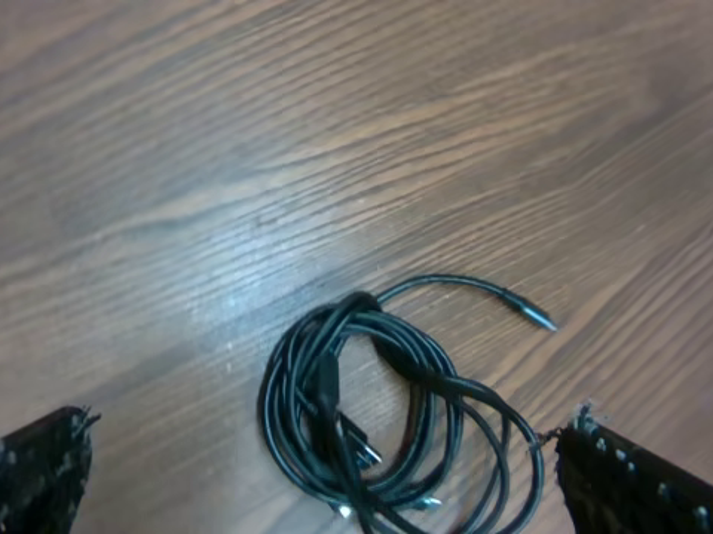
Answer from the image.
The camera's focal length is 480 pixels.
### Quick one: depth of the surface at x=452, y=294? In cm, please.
29.3

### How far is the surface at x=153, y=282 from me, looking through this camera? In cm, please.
24.6

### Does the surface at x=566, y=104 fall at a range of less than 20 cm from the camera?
no

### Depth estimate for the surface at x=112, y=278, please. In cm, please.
24.1

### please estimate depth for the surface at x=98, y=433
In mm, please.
225

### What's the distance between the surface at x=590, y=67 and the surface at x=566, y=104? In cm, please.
4.2

